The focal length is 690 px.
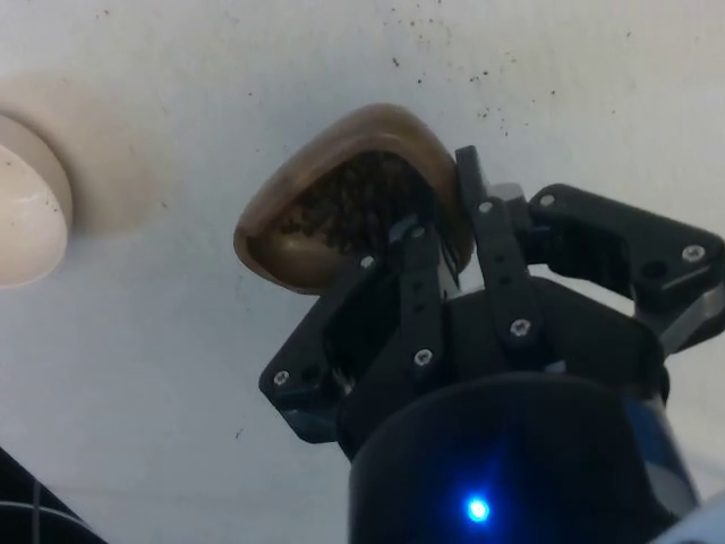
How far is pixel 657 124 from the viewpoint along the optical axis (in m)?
0.409

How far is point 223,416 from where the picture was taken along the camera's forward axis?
60.7 centimetres

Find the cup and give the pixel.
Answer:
(346,200)

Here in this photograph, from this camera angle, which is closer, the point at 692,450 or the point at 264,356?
the point at 264,356

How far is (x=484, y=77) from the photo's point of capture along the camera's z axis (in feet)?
1.294

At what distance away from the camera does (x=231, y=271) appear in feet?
1.631

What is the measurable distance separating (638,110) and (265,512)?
20.54 inches

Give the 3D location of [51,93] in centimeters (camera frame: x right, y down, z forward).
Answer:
(-18.5, -11.3, 41.1)

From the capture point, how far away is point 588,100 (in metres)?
0.401

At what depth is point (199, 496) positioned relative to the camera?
27.31 inches

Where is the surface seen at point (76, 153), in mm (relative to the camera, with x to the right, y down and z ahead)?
(-181, -82, 438)

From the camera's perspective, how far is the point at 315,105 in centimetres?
41.0

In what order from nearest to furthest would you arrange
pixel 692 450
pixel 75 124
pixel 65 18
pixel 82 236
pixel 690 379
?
pixel 65 18 < pixel 75 124 < pixel 82 236 < pixel 690 379 < pixel 692 450

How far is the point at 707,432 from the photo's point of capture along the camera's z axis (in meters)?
0.595

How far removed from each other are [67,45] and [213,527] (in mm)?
517

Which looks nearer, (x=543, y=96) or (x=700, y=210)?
(x=543, y=96)

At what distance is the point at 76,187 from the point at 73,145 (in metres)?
0.032

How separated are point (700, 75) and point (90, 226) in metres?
0.393
